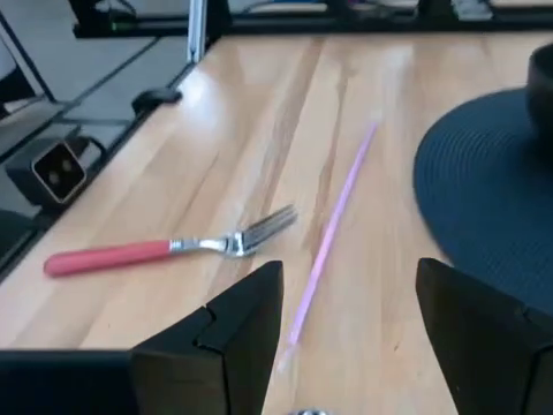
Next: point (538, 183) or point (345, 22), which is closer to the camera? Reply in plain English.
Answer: The closer one is point (538, 183).
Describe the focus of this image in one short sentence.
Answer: The image is slightly soft and blurry overall.
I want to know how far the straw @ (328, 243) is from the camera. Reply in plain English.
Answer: Roughly 28.3 cm.
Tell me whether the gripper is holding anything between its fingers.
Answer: No, it isn't.
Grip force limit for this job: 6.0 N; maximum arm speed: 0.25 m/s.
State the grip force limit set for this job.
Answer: 6.0 N
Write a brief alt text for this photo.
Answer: Fork and purple straw on a wooden table
